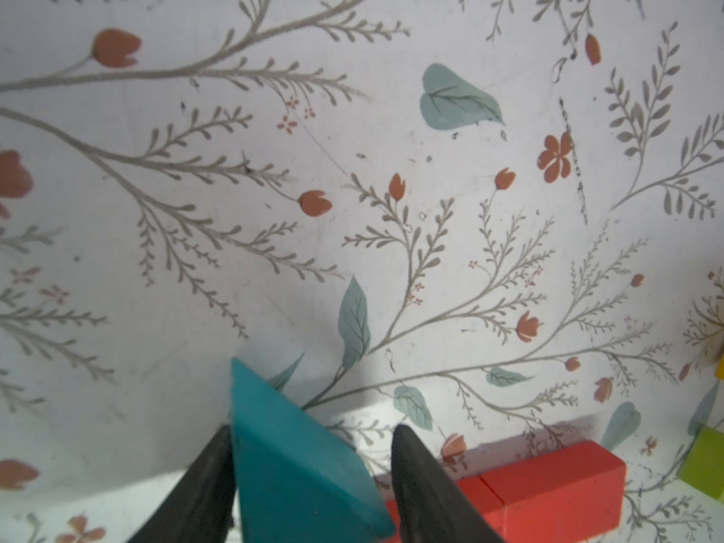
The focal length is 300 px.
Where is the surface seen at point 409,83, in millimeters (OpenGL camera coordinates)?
(14, 53, -94)

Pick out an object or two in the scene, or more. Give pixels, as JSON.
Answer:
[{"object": "teal triangle", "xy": [297, 452]}]

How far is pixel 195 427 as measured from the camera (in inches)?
3.40

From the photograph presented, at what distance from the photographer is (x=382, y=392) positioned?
108 millimetres

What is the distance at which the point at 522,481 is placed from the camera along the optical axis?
0.129m

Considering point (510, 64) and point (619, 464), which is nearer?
point (510, 64)

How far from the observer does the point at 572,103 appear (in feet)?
0.387

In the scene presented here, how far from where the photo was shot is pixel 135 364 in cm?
7.8

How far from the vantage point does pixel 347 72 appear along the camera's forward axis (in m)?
0.087

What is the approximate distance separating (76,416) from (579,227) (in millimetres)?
178

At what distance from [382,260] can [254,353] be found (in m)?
0.048

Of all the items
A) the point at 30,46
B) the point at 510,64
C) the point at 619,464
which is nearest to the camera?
the point at 30,46

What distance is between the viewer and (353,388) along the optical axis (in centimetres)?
10.3

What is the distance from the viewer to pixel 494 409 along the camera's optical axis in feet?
0.421

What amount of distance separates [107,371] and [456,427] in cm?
11.9

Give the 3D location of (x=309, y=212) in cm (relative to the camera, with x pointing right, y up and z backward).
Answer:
(-1.6, 1.6, -8.9)

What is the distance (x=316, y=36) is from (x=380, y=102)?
0.024 metres

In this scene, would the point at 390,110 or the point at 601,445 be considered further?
the point at 601,445
